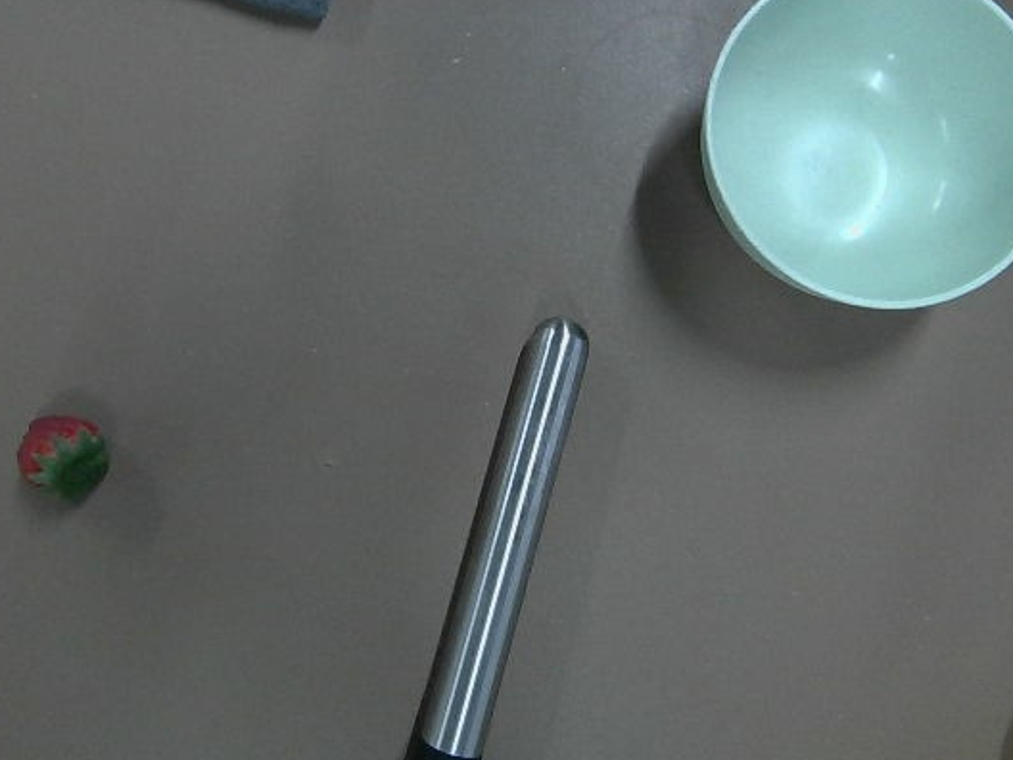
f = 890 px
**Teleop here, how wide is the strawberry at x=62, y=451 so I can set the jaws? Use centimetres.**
About 3.3 centimetres.

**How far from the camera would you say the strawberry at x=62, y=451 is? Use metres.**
About 0.338 metres.

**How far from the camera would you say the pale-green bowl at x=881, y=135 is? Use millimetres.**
About 373 millimetres.

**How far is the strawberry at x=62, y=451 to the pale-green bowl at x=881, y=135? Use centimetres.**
About 35.4 centimetres.

